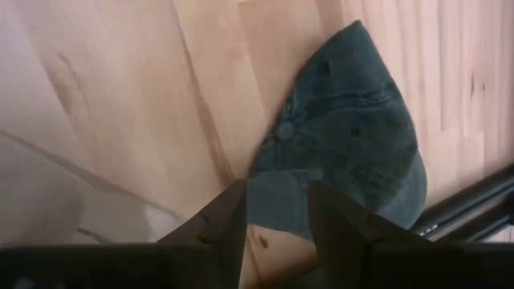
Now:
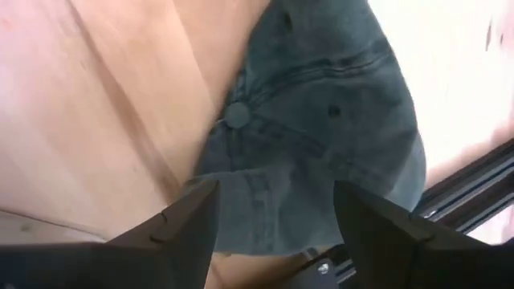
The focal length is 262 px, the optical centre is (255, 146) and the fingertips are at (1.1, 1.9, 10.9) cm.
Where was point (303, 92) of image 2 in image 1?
[333, 117]
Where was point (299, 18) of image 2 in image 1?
[335, 65]
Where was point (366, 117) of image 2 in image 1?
[380, 137]
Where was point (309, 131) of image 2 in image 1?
[336, 145]
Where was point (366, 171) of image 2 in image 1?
[381, 175]
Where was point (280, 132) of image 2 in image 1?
[315, 144]
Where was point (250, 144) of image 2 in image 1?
[292, 153]
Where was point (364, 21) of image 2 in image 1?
[379, 69]
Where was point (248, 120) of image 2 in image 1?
[292, 134]
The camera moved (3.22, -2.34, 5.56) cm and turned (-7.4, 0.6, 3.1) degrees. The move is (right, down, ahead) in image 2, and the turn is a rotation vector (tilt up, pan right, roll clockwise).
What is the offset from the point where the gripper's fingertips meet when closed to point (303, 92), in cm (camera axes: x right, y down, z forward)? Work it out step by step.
In image 1: (333, 117)
Lens distortion: small
With the camera's turn undone = (333, 117) rotated by (7.4, -0.6, -3.1) degrees = (329, 78)
Parallax in x = 329 - 303 = 26 px
Pixels from centre = 329 - 255 = 74 px
Depth = (focal length * move right - pixels from centre * move ahead) / parallax = (262 * 3.22 - 74 * 5.56) / 26 = (843.64 - 411.44) / 26 = 432.2 / 26 = 16.6 cm
Right of the camera = (x - centre x) * depth / focal length = (303 - 255) * 16.6 / 262 = 3.0 cm
Down from the camera = (y - centre y) * depth / focal length = (92 - 146) * 16.6 / 262 = -3.4 cm
From the fingertips = (right, down, depth) - fingertips = (3.0, -3.4, 16.6) - (1.1, 1.9, 10.9) = (1.9, -5.3, 5.7) cm
If I closed now, would that point be between the fingertips? no
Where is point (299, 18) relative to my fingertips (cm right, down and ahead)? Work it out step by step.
In image 1: (335, 65)
Lens distortion: small
With the camera's turn undone = (335, 65) rotated by (7.4, -0.6, -3.1) degrees = (330, 22)
Parallax in x = 330 - 299 = 31 px
Pixels from centre = 330 - 255 = 75 px
Depth = (focal length * move right - pixels from centre * move ahead) / parallax = (262 * 3.22 - 75 * 5.56) / 31 = (843.64 - 417) / 31 = 426.64 / 31 = 13.8 cm
Right of the camera = (x - centre x) * depth / focal length = (299 - 255) * 13.8 / 262 = 2.3 cm
Down from the camera = (y - centre y) * depth / focal length = (18 - 146) * 13.8 / 262 = -6.7 cm
From the fingertips = (right, down, depth) - fingertips = (2.3, -6.7, 13.8) - (1.1, 1.9, 10.9) = (1.2, -8.6, 2.9) cm
If I closed now, would that point be between the fingertips? no
